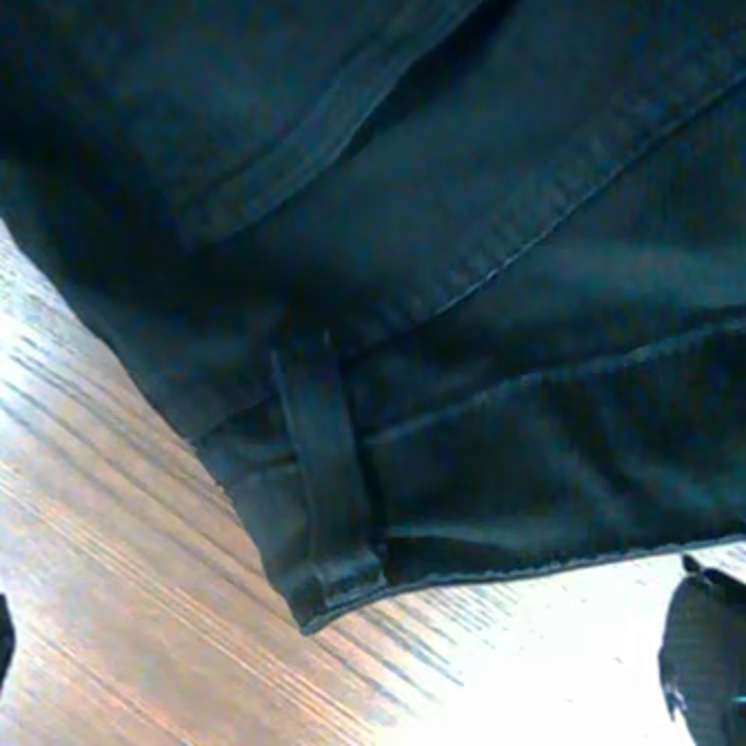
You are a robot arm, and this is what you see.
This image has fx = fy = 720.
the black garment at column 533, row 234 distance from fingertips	12.9 cm
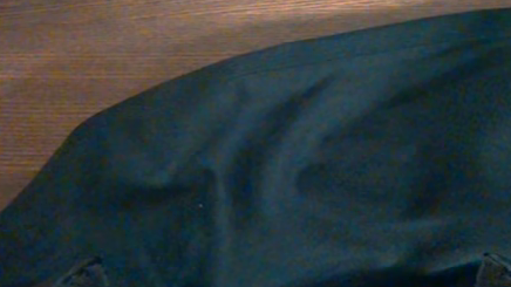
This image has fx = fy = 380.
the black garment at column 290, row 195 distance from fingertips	12.3 cm
